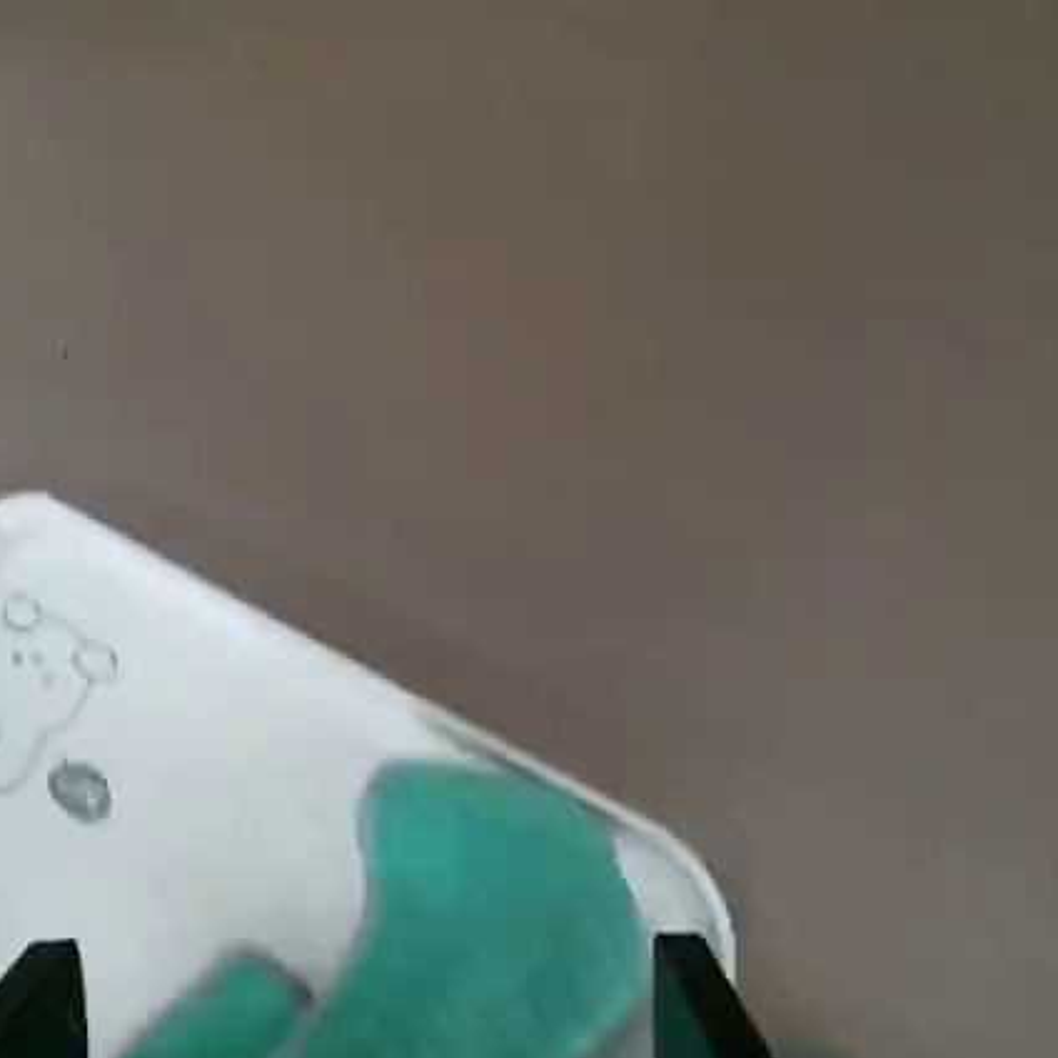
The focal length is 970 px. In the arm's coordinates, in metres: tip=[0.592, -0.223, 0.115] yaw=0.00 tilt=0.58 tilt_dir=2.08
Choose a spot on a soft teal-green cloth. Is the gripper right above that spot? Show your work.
Soft teal-green cloth: pixel (502, 949)
Spot straight below the gripper: (502, 956)
Error right in the picture ~ 0.000 m
Error up in the picture ~ 0.002 m
Picture right, in the arm's axes = (cos(yaw), sin(yaw)) = (cos(0.00), sin(0.00)) = (1.000, 0.000)
Picture up, in the arm's axes = (-sin(yaw), cos(yaw)) = (0.000, 1.000)
Move = error right * picture right + error up * picture up = 0.000 * (1.000, 0.000) + 0.002 * (0.000, 1.000) = (0.000, 0.002) m
Goal = tip + move = (0.592, -0.223) + (0.000, 0.002) = (0.592, -0.221) m
Distance to move = sqrt(0.000**2 + 0.002**2) = 0.002 m
Lined up (within 0.02 m)? 0.002 < 0.02, so yes
